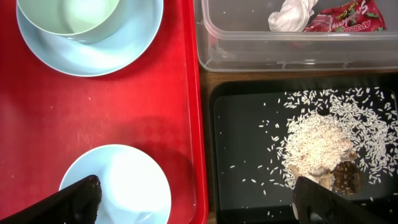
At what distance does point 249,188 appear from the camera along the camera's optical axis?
0.255 m

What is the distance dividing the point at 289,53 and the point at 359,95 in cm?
13.5

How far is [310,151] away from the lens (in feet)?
0.841

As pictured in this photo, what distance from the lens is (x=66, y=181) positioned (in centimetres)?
20.3

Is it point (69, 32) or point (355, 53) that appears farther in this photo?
point (69, 32)

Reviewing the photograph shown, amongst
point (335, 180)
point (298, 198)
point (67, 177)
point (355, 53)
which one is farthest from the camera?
point (335, 180)

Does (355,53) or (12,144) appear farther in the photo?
(12,144)

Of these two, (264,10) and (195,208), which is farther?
(264,10)

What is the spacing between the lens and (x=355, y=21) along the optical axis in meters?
0.268

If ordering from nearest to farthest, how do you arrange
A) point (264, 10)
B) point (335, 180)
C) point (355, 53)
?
point (355, 53)
point (335, 180)
point (264, 10)

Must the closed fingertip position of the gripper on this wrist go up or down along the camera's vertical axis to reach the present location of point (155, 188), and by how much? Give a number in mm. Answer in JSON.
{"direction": "down", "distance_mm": 59}

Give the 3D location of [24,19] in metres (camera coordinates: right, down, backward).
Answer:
(-0.220, -0.117, -0.254)

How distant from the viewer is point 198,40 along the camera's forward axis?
0.265 m

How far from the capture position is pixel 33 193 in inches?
9.81

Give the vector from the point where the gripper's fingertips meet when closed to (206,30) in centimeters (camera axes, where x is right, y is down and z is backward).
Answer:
(0.9, -11.5, -10.4)

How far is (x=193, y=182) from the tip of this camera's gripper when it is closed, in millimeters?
169

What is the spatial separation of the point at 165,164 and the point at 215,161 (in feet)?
0.205

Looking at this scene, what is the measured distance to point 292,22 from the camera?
241 mm

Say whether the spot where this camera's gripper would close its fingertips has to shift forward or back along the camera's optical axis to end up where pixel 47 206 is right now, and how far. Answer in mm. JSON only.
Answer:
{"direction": "back", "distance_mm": 31}

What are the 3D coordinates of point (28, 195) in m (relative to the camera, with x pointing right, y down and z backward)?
(-0.210, 0.105, -0.249)

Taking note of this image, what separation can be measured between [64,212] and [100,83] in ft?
0.731

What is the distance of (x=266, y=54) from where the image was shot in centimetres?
23.1

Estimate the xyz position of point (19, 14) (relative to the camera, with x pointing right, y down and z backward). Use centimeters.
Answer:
(-22.4, -12.2, -25.2)

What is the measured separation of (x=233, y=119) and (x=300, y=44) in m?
0.115

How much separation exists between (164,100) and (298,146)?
18.4 cm

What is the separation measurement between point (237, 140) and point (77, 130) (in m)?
0.207

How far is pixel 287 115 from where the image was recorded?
0.871ft
